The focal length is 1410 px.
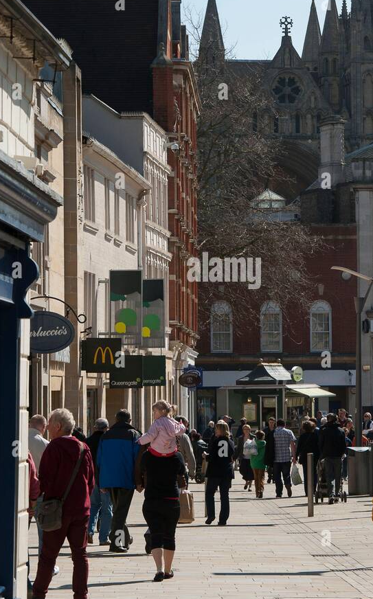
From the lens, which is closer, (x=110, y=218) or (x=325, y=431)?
(x=325, y=431)

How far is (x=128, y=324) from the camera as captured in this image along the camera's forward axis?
3671 cm

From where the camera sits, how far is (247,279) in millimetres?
57643

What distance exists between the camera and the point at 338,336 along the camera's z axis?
227ft

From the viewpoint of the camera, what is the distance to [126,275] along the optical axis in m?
35.8

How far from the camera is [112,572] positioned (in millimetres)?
15238

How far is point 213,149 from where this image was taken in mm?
59538

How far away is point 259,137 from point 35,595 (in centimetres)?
4603

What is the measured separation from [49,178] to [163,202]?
20896 millimetres

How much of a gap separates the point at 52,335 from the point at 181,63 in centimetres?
3090

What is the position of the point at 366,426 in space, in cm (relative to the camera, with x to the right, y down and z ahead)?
(556, 391, 4339)

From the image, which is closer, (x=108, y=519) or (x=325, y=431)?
(x=108, y=519)

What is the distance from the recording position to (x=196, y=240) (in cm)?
5911

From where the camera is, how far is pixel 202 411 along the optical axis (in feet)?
222

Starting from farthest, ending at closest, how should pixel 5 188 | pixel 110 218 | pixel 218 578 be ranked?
pixel 110 218
pixel 218 578
pixel 5 188

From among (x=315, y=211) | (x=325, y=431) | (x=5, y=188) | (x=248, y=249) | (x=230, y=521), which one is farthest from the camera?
(x=315, y=211)

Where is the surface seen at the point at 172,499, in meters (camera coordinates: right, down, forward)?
(-0.15, 2.04, 14.39)

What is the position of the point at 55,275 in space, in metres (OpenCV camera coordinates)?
(-2.78, -0.52, 30.07)

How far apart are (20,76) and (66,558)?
27.4 ft

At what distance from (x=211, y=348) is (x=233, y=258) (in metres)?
12.1

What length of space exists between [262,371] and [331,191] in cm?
2990

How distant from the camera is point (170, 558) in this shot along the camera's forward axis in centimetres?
1450

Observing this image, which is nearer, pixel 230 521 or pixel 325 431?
pixel 230 521
